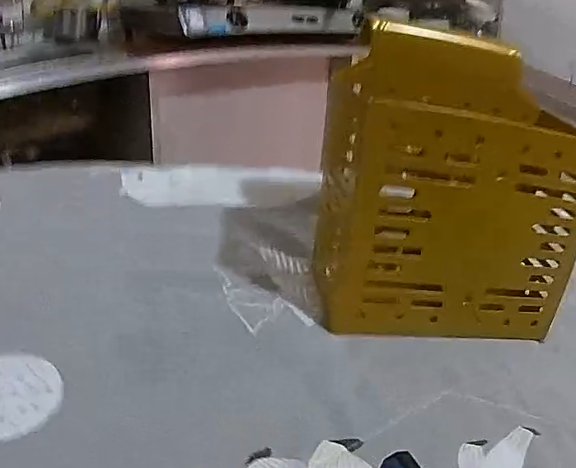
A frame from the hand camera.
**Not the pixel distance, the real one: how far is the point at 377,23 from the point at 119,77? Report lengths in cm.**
88.8 cm.

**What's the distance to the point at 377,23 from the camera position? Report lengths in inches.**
11.0 in.

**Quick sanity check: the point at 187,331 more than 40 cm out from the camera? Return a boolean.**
False

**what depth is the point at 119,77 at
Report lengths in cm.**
103.6 cm.

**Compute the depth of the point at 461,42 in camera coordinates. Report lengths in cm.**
28.7 cm.

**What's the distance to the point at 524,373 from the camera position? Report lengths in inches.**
10.6 in.

